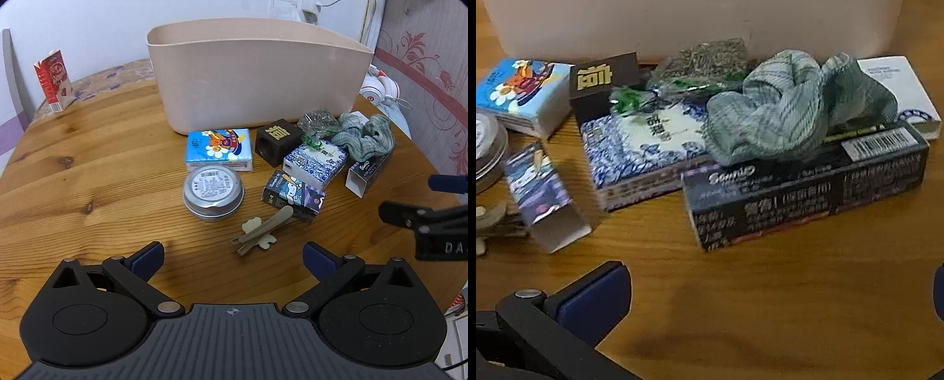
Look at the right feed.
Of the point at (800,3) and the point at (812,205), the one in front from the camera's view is the point at (812,205).
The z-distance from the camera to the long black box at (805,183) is 20.5 cm.
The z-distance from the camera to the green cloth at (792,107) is 19.7 cm.
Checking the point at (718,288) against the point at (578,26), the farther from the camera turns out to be the point at (578,26).
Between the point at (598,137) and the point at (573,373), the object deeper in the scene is the point at (598,137).
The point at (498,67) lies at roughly 29.6 cm from the camera.
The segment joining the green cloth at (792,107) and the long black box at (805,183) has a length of 3.4 cm.
